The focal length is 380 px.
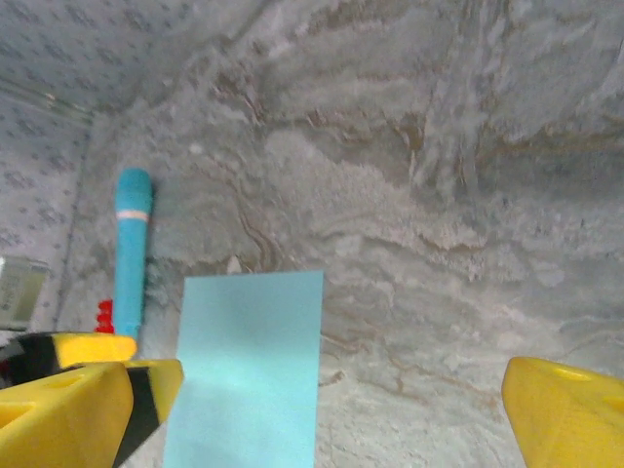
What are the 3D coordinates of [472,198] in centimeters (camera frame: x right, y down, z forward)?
(9.1, -2.1, 21.7)

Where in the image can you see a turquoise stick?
(131,249)

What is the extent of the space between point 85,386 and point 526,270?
192mm

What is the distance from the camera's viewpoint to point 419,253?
0.232 meters

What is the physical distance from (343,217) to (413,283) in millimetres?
75

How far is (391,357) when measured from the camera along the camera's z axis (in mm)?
231

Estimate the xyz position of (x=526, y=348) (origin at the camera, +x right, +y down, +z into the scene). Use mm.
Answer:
(104, 55, 183)

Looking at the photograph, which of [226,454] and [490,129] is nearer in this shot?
[490,129]

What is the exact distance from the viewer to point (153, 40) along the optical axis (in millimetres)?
647

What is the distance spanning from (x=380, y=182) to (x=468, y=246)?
3.03 inches

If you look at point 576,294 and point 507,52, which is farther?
point 507,52

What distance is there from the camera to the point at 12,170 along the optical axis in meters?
0.721

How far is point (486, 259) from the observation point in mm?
205

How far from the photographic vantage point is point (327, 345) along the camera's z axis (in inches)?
10.44

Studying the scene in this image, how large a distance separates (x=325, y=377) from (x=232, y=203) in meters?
0.198

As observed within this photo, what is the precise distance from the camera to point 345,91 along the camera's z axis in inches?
11.98

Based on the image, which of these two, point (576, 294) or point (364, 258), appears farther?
point (364, 258)

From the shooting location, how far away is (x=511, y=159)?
0.206 metres
